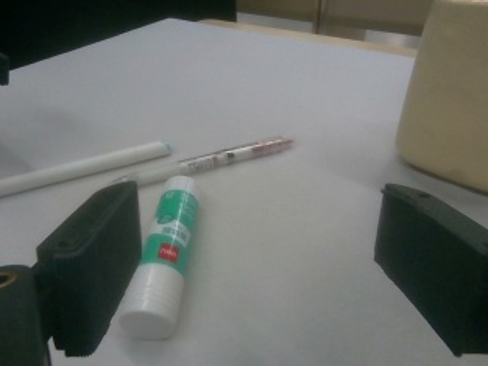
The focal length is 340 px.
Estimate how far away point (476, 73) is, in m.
0.189
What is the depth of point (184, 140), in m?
0.299
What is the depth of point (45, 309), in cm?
6.4
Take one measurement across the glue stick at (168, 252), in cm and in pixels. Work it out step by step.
Physical size ~ 9.5 cm
Endpoints: (140, 337), (193, 179)
Size in the image = sqrt((193 - 140)**2 + (337 - 179)**2) = 167 px
